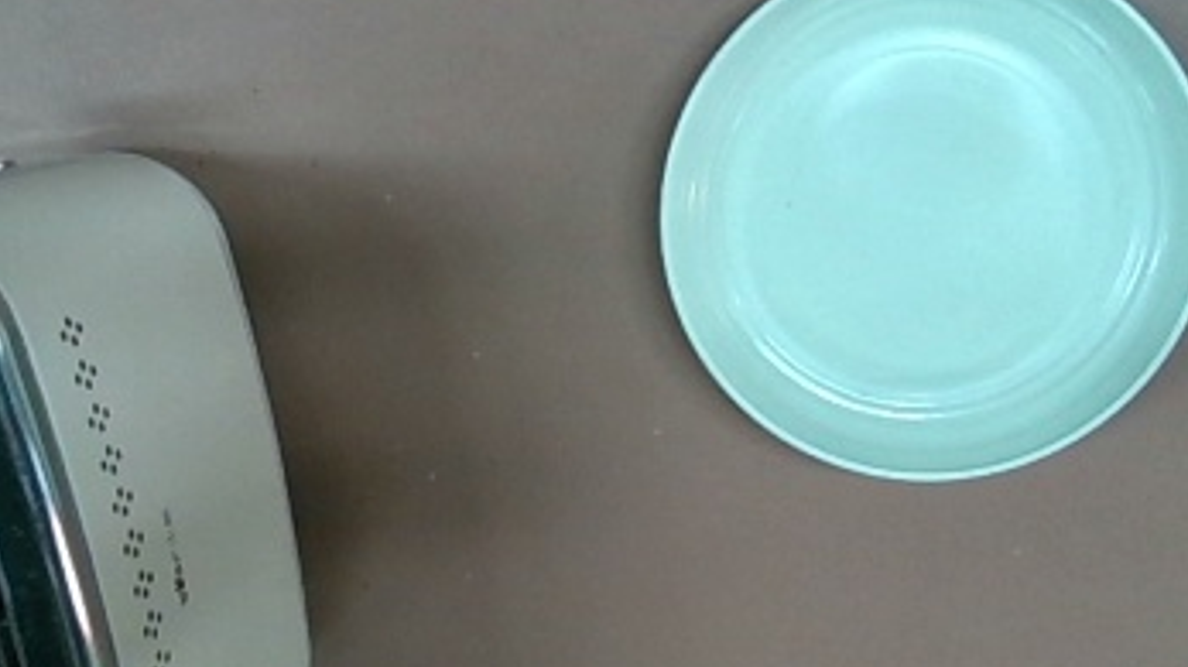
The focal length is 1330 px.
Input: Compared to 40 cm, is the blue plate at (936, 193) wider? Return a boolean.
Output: False
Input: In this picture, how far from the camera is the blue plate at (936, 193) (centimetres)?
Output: 49.6 cm.
